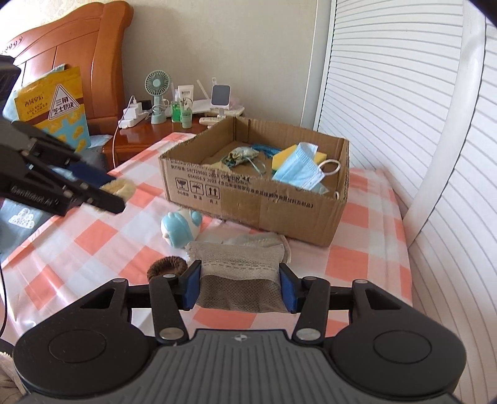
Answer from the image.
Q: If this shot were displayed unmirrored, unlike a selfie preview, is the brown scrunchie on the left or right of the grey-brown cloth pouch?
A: left
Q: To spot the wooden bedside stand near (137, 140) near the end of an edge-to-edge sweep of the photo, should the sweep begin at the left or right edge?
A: right
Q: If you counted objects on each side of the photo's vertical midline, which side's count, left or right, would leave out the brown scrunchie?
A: right
